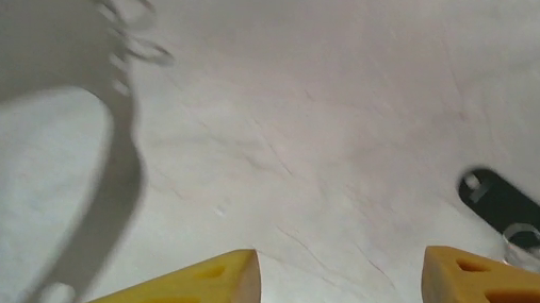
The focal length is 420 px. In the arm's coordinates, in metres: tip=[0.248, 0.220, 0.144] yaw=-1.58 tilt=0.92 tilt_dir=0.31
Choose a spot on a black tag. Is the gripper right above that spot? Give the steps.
Black tag: pixel (490, 197)
Going straight down, the gripper lands at: (440, 280)
Gap right in the image ≈ 0.030 m
Gap up in the image ≈ 0.036 m
Image right, in the arm's axes = (cos(yaw), sin(yaw)) = (cos(-1.58), sin(-1.58)) = (-0.009, -1.000)
Image up, in the arm's axes = (-sin(yaw), cos(yaw)) = (1.000, -0.009)
Move = gap right × image right + gap up × image up = 0.030 × (-0.009, -1.000) + 0.036 × (1.000, -0.009) = (0.036, -0.030) m
Target = tip + move = (0.248, 0.220) + (0.036, -0.030) = (0.284, 0.190) m
Distance to move = √(0.036² + (-0.030)²) = 0.047 m
Lined up (within 0.02 m)? 0.047 ≥ 0.02, so no
